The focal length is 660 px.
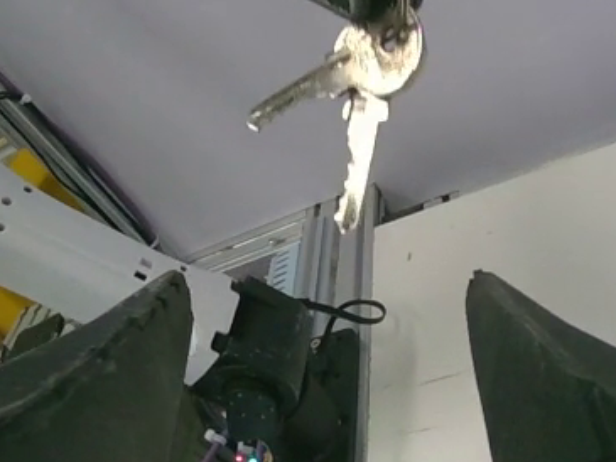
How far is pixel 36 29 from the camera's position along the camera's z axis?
2.162ft

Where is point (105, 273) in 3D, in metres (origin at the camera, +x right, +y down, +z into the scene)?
(-0.122, 0.026, 0.405)

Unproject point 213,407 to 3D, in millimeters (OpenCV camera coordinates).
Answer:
(-66, 124, 471)

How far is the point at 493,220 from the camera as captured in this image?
0.601 metres

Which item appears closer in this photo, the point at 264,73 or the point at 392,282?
the point at 392,282

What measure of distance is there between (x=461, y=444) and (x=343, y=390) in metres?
0.116

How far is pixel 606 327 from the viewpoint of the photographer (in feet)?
1.513

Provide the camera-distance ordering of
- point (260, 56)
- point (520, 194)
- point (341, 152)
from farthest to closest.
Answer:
point (341, 152)
point (260, 56)
point (520, 194)

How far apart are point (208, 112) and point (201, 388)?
1.149 feet

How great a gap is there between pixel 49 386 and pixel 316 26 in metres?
0.587

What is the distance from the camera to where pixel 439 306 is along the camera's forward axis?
0.562 m

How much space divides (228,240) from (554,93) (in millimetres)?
419

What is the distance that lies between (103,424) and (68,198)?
707mm

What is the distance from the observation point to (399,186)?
74.9 cm

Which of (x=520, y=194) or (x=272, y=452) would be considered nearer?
(x=272, y=452)

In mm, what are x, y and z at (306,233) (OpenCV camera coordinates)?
(-1, 2, 746)

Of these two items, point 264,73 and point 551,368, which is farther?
point 264,73

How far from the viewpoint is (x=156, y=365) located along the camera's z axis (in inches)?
4.68

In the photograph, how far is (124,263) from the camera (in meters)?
0.414

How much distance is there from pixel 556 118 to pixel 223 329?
432mm

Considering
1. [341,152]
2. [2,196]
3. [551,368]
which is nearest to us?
[551,368]

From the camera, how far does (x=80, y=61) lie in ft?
2.227

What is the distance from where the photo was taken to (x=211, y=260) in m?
0.811
